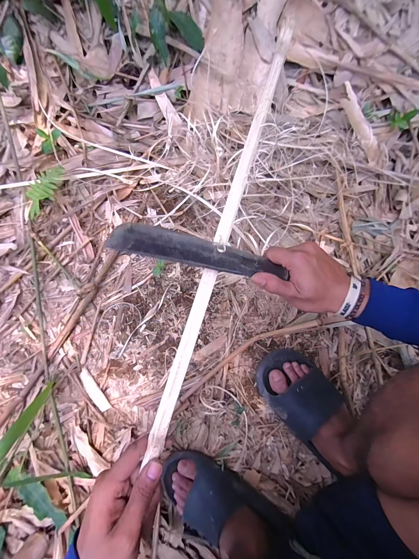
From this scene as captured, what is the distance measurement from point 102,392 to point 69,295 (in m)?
0.210

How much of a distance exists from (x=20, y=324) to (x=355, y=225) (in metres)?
0.787

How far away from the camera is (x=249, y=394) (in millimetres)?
492

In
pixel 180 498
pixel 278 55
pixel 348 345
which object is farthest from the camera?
pixel 348 345

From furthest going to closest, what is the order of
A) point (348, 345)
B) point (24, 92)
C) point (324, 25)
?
point (324, 25), point (24, 92), point (348, 345)

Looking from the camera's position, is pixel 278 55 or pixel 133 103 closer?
pixel 278 55

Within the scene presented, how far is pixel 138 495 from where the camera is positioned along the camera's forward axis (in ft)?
0.806

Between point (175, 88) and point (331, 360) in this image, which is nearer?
point (331, 360)

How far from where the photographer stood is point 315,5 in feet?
2.324

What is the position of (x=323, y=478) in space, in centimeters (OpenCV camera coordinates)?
(21.5, 37.4, 46.6)

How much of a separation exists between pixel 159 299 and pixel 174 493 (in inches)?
14.37

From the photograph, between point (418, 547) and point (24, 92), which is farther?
point (24, 92)

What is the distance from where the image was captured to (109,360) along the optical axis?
0.491 m

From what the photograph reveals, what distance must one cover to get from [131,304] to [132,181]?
28.6cm

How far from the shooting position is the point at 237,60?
2.038 feet

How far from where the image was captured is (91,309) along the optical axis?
1.672 ft

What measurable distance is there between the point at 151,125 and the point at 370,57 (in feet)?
2.048

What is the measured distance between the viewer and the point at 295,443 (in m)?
0.477

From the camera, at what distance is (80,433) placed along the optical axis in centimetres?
47.0

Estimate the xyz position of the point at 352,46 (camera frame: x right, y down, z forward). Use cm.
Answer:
(40.3, -65.9, 70.1)

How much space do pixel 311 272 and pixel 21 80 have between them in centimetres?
86.8

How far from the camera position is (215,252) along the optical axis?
0.930 feet

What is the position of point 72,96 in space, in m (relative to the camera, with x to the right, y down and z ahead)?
(-0.345, -0.462, 0.626)
